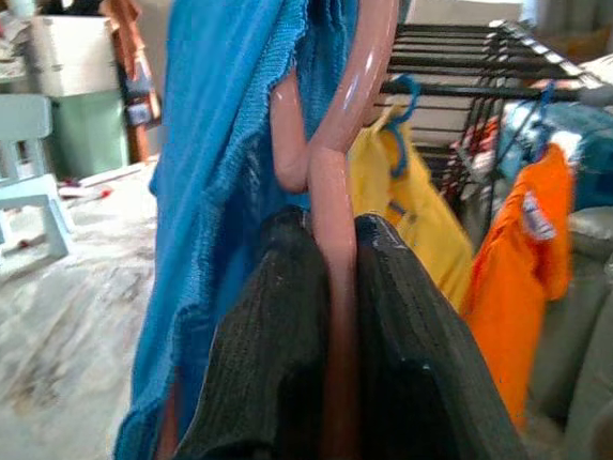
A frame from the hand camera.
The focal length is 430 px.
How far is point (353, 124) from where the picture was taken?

84 mm.

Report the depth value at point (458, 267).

570 mm.

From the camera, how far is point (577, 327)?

919 mm.

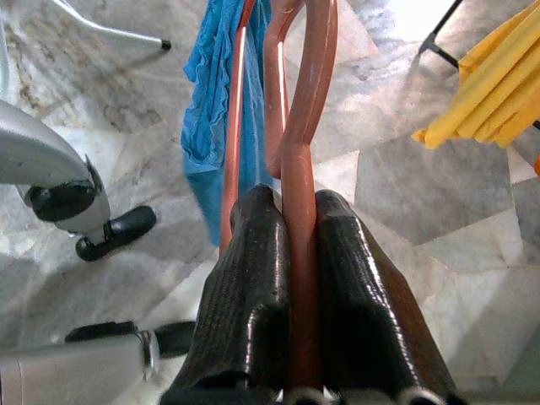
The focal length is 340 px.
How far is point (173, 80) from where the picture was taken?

952 mm.

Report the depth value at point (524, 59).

548 mm.

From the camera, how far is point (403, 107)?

994 mm.

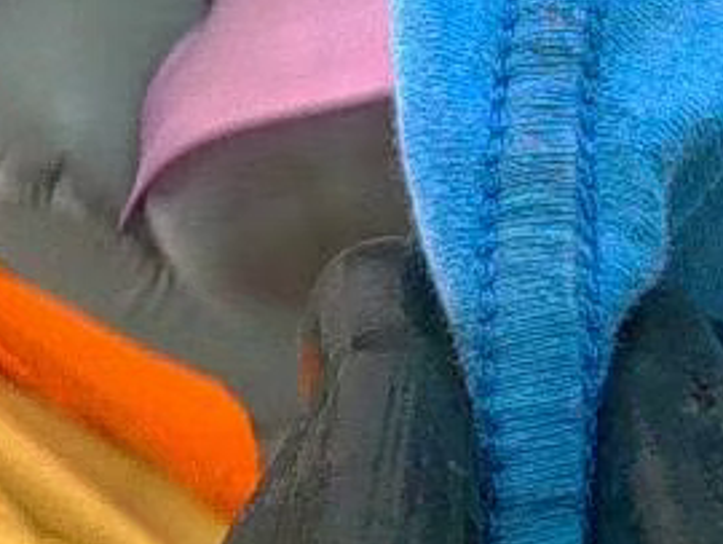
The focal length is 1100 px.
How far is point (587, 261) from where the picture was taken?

69 mm.

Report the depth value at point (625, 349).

71 mm.

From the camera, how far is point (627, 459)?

64 mm.

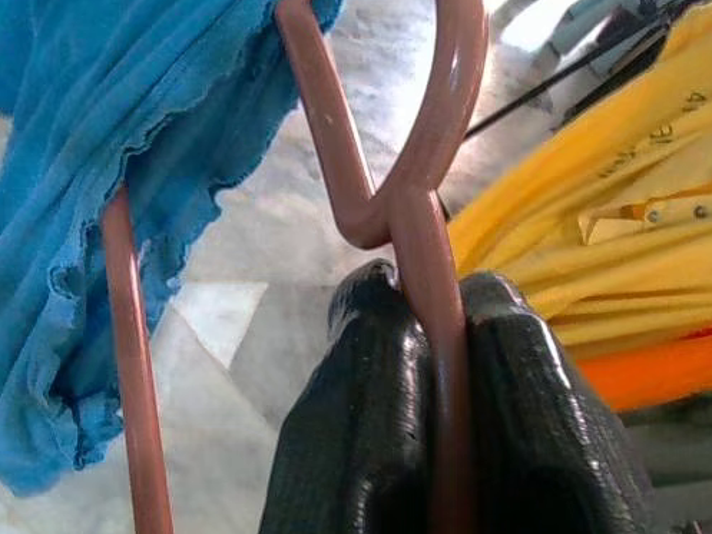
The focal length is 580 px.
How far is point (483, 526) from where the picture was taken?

65 mm.

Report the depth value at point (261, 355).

913 mm.

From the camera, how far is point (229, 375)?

875 mm.

